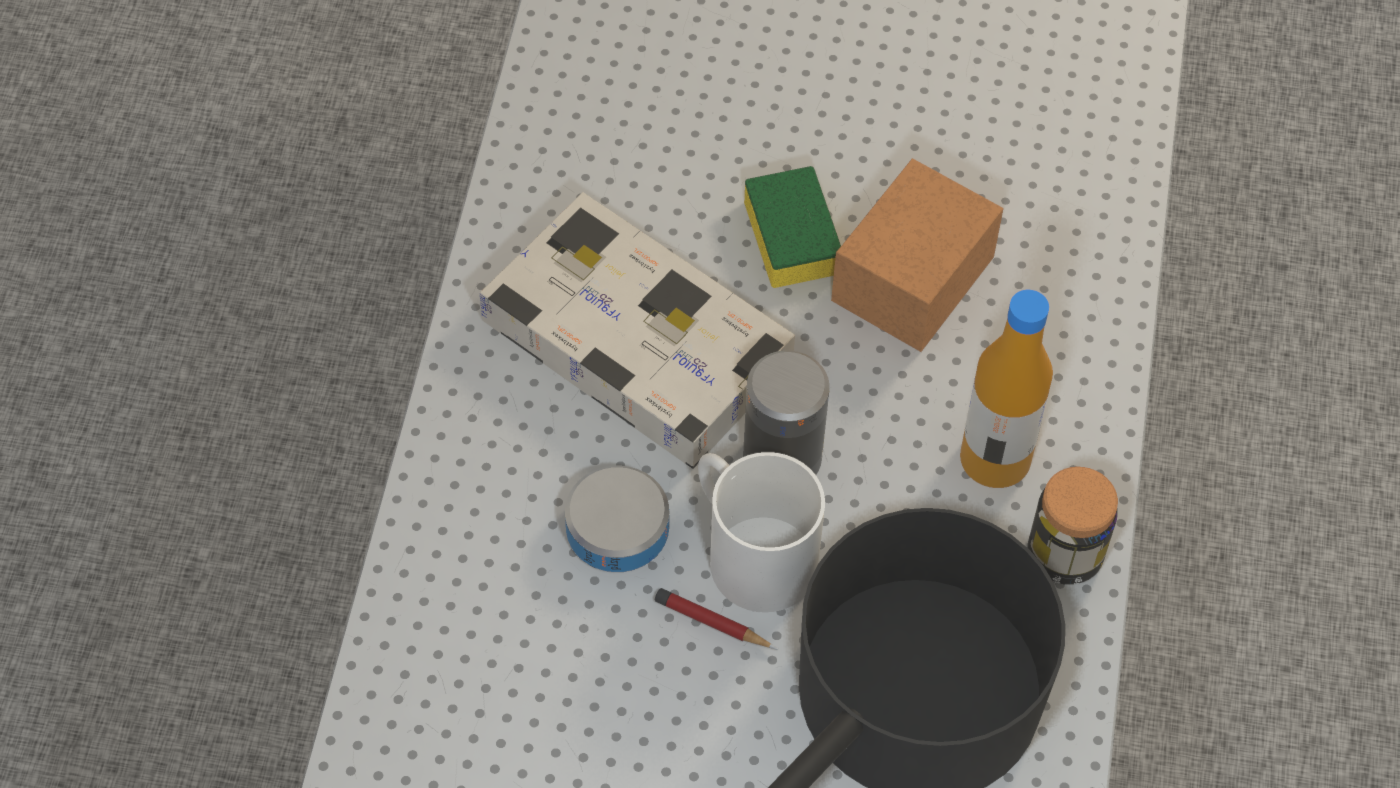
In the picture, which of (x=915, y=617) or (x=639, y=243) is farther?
(x=639, y=243)

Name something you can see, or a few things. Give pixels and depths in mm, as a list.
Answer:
- jar (1074,524): 2009 mm
- mug (763,517): 2112 mm

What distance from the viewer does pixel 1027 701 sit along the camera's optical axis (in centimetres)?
202.9

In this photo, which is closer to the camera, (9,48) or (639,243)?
(639,243)

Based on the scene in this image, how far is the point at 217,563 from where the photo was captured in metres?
2.908

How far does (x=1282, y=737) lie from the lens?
281.3 centimetres

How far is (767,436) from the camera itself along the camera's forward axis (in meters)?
2.056

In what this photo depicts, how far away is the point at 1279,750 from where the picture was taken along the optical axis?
280.5 cm

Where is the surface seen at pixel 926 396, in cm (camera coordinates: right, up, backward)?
(19.3, -0.2, -217.9)

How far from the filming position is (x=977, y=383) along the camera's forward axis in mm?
2036

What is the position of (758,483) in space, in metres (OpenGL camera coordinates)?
(0.047, -0.072, -2.062)

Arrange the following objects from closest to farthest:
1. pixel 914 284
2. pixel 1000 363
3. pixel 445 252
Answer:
pixel 1000 363 → pixel 914 284 → pixel 445 252

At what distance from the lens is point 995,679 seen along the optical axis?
6.687ft

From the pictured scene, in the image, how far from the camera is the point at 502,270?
218.8cm

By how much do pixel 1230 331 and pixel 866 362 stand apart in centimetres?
102.3

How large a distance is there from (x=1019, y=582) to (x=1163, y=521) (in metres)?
0.982

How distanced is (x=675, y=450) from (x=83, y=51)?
1.471 meters

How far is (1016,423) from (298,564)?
1.131 meters
